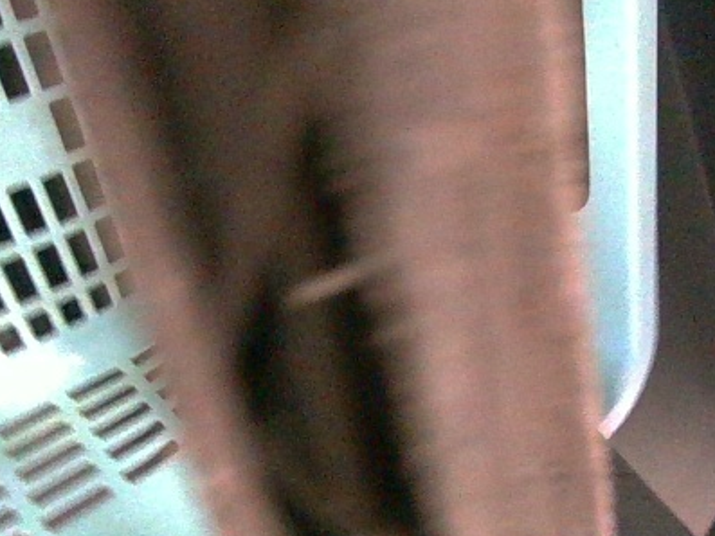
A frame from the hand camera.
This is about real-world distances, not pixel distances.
d(the spot at [4, 99], the spot at [65, 169]): 1.4 inches.
viewer distance to the spot at [29, 207]: 11.8 inches.
Euclidean distance the spot at [89, 304] to the spot at [69, 313]: 0.3 inches.
distance from camera to the spot at [65, 169]: 12.0 inches.
spatial distance the spot at [29, 207] to the spot at [2, 142]: 1.1 inches.
